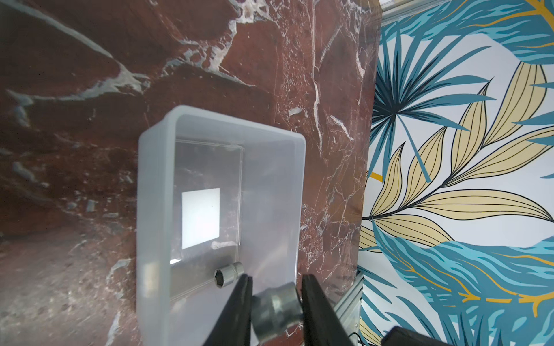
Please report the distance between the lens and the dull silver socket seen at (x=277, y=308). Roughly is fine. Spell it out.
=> eighty millimetres
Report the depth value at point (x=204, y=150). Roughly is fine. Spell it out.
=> one hundred seventy millimetres
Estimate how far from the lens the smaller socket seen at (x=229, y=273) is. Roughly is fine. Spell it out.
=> one hundred eighty-three millimetres
